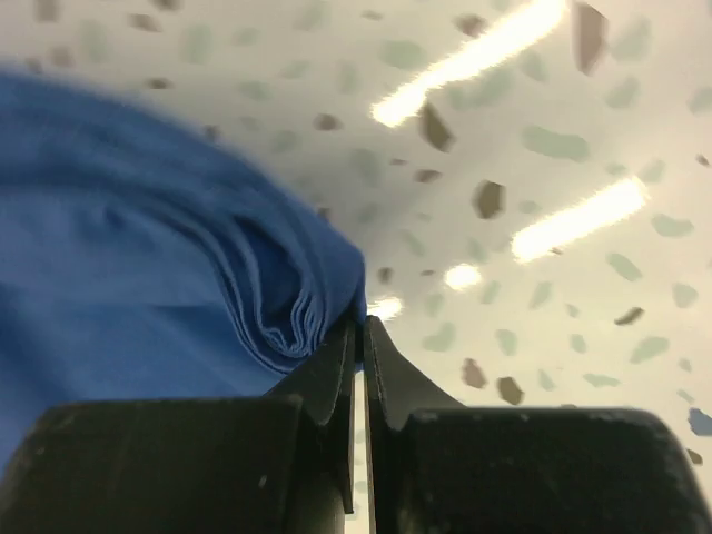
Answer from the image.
Point (565, 263) is at a depth of 22.4 cm.
The photo places point (475, 213) at a depth of 22.3 cm.
The depth of point (333, 340) is 11.6 cm.
Of the two, point (52, 312) and point (672, 200), the farther is point (52, 312).
The z-distance from the camera to point (10, 363) is 25.0 cm.
Point (619, 289) has a depth from the camera of 22.4 cm.
